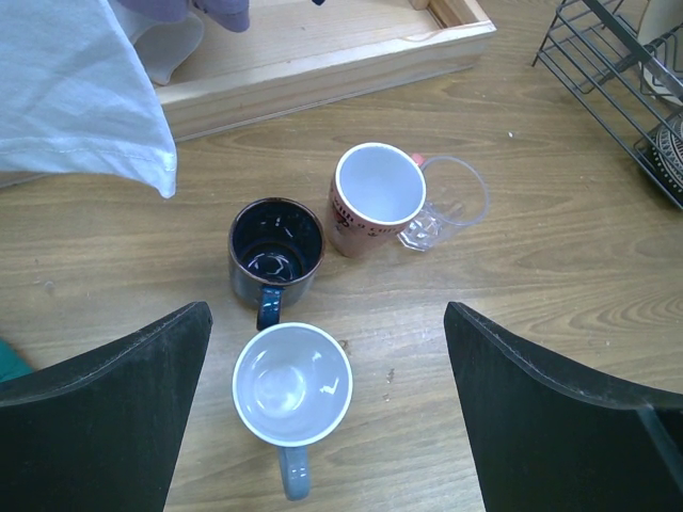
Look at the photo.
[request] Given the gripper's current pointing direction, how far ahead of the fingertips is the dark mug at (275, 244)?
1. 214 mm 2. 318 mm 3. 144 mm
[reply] 3
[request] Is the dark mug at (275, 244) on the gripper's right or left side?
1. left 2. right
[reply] 1
